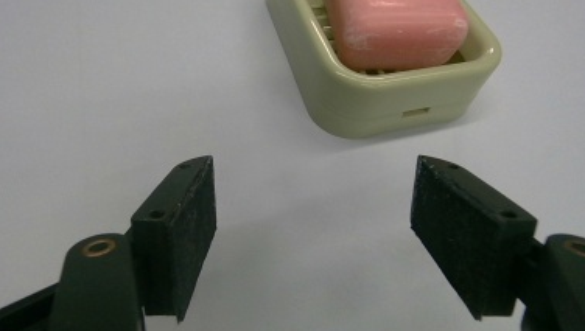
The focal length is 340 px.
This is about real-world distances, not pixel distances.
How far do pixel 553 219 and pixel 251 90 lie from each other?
0.15 metres

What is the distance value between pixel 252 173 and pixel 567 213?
0.451 ft

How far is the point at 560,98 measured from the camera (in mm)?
186

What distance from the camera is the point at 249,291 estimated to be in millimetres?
122

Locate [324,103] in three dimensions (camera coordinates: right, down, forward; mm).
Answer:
(14, -27, 149)

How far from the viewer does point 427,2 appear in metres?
0.14

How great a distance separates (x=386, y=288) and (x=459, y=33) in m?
0.11

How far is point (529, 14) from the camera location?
223 millimetres

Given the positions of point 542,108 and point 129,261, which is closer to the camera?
point 129,261

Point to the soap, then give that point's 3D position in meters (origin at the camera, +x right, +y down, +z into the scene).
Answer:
(395, 20), at (0.042, -0.058, 0.137)

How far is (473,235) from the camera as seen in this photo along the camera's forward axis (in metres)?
0.08

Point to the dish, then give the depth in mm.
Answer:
[383, 103], 142 mm

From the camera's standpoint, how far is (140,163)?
0.468ft

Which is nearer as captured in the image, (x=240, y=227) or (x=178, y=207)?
(x=178, y=207)

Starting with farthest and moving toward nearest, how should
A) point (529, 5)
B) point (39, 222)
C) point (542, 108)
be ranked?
point (529, 5) > point (542, 108) > point (39, 222)

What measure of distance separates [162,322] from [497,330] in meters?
0.12

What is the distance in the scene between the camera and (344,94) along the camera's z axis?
0.14 metres

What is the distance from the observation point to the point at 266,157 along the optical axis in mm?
150

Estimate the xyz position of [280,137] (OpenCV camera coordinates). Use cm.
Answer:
(-0.6, -1.3, 15.6)
